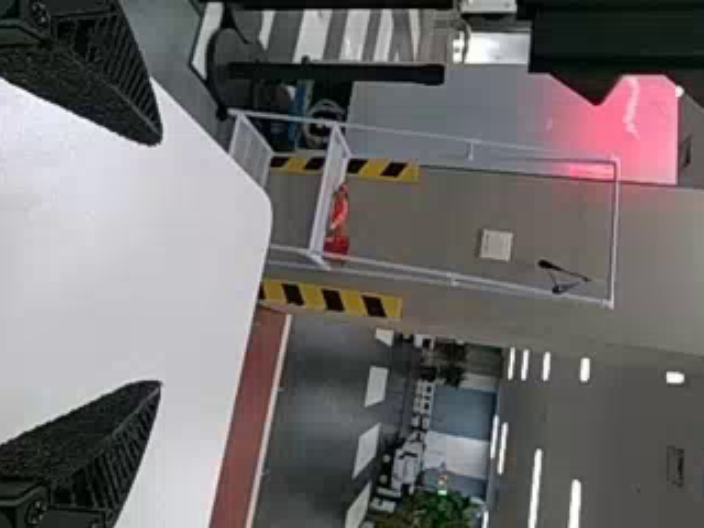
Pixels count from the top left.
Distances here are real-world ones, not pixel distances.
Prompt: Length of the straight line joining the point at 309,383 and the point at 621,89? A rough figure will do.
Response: about 2.9 m

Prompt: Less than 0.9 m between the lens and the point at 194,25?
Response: nope

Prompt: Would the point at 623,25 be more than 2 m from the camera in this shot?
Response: nope

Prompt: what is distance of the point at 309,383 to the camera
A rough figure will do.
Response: about 3.8 m

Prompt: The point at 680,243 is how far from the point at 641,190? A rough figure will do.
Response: about 0.3 m

